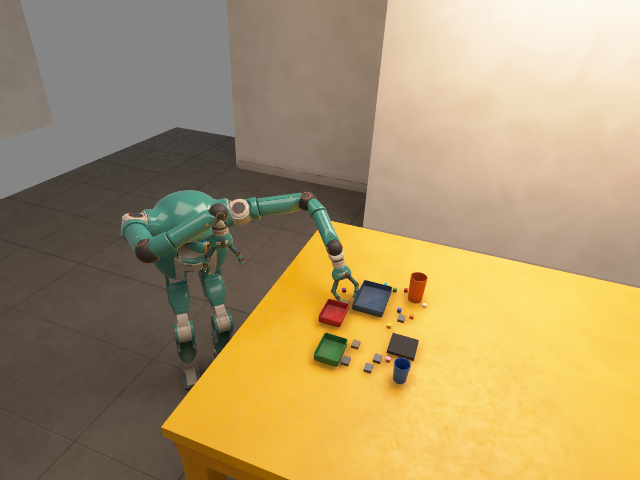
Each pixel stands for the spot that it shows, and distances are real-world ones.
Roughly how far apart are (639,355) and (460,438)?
3.100 ft

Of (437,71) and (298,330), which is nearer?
(298,330)

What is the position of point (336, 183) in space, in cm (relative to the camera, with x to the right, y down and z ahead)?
(19.0, -65.2, 496.2)

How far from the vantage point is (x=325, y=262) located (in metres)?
2.25

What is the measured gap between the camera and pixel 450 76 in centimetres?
318.8

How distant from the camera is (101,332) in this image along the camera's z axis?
2823mm

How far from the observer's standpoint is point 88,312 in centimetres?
298.2

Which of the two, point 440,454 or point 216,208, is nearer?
point 440,454

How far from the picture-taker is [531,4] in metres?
2.81

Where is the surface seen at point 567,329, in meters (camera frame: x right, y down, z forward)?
(1.085, 0.393, 1.886)

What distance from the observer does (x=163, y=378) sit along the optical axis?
2.53m

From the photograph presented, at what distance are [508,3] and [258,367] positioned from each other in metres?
2.82

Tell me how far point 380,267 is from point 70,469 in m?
1.78

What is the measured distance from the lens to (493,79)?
3097mm

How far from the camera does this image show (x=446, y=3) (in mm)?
2980

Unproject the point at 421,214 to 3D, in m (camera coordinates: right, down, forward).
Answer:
(0.895, -0.225, 3.791)

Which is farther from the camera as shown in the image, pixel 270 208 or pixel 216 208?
pixel 270 208

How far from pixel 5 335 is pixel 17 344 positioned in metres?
0.14

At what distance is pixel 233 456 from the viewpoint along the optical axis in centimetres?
131.8

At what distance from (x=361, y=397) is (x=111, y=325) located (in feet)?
6.75

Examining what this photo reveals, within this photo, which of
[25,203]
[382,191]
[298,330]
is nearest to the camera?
[298,330]

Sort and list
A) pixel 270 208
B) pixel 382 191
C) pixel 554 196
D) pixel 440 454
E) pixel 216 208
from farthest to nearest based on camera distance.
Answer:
pixel 382 191 → pixel 554 196 → pixel 270 208 → pixel 216 208 → pixel 440 454

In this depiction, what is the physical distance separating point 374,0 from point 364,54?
0.47m
